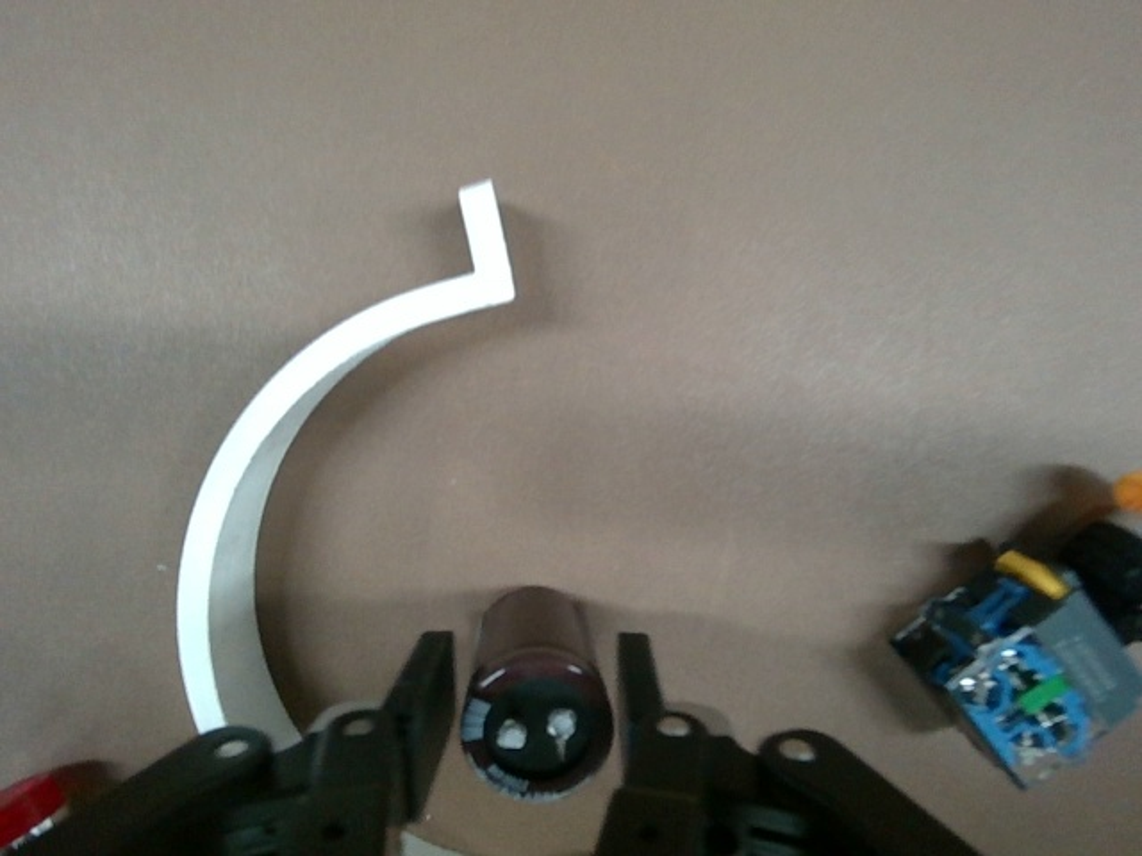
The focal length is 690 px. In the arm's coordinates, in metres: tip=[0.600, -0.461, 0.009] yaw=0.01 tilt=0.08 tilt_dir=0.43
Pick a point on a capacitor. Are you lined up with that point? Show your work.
Capacitor: at (537, 698)
Where the gripper would land: (533, 696)
Gap right in the picture: about 0.001 m
Gap up in the picture: about 0.016 m
Picture right, in the arm's axes = (cos(yaw), sin(yaw)) = (cos(0.01), sin(0.01)) = (1.000, 0.010)
Picture up, in the arm's axes = (-sin(yaw), cos(yaw)) = (-0.010, 1.000)
Move = gap right * picture right + gap up * picture up = 0.001 * (1.000, 0.010) + 0.016 * (-0.010, 1.000) = (0.001, 0.016) m
New position = tip + move = (0.600, -0.461) + (0.001, 0.016) = (0.601, -0.445) m
Distance to move = sqrt(0.001^2 + 0.016^2) = 0.016 m
Lined up (within 0.02 m)? 0.016 < 0.02, so yes
